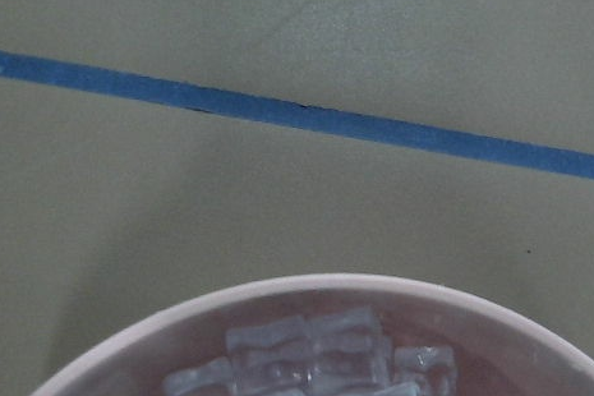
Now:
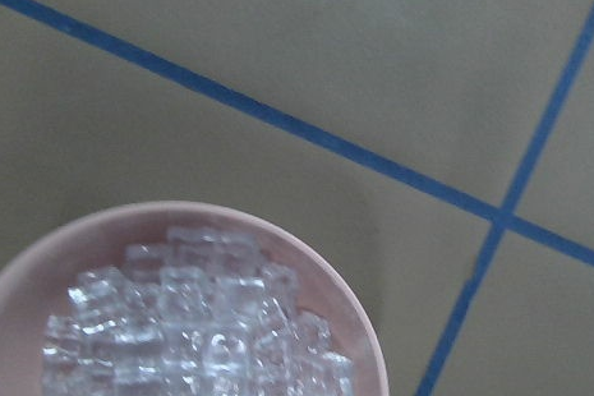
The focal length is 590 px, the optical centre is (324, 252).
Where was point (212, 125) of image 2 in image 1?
[247, 157]
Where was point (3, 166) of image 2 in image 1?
out of view
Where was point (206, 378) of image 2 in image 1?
out of view
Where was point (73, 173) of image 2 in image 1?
[55, 281]
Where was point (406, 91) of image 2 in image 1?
[518, 36]
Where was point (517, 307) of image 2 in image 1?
out of view
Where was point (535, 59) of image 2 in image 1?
out of view
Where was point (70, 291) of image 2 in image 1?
out of view
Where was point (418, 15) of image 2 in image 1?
out of view
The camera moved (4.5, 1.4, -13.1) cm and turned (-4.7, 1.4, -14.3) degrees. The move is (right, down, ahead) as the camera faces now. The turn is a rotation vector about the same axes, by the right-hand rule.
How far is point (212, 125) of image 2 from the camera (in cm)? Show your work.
In image 1: (247, 157)
Lens distortion: small
With the camera's turn undone = (247, 157) rotated by (4.7, -1.4, 14.3) degrees = (263, 88)
Parallax in x = 263 - 212 = 51 px
Pixels from centre = 263 - 324 = -61 px
Depth = (focal length × move right - pixels from centre × move ahead) / parallax = (590 × 4.5 - (-61) × (-13.1)) / 51 = (2655 - 799.1) / 51 = 1855.9 / 51 = 36.4 cm
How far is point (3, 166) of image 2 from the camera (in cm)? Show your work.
In image 1: out of view, so can't triangulate
Depth ≈ 35.0 cm
